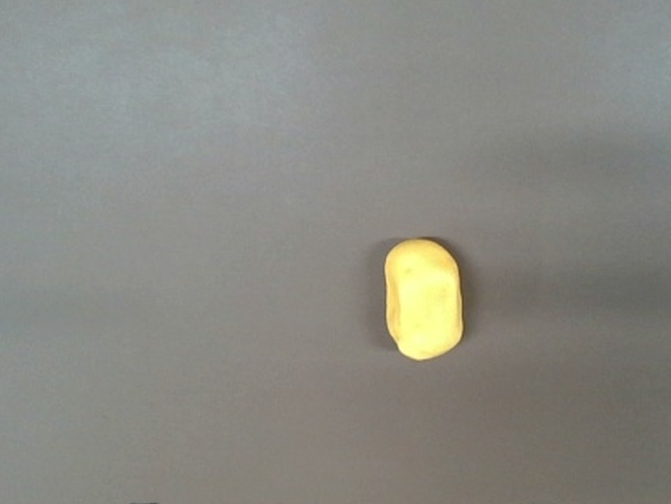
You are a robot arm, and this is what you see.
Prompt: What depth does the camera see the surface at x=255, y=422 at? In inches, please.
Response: Its depth is about 20.6 inches.

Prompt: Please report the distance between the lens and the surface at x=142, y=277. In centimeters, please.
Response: I'd say 50.9 centimeters.

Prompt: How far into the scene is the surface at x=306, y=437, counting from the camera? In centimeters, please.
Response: The depth is 52.1 centimeters.

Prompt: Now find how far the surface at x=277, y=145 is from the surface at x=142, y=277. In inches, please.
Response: My estimate is 6.0 inches.

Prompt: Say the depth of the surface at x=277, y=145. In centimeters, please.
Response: 47.5 centimeters or so.

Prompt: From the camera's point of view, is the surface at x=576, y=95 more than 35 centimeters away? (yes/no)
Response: yes

